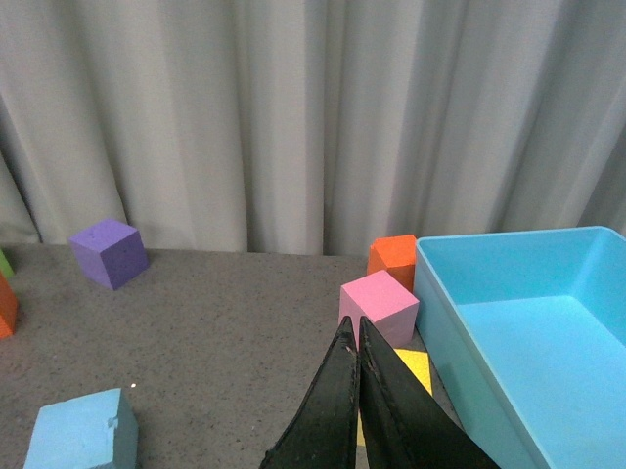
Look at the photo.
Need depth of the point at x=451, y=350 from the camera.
344 mm
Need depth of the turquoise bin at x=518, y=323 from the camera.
447 mm
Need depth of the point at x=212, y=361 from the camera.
401 mm
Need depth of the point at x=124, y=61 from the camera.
436 mm
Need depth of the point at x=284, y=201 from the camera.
529 mm
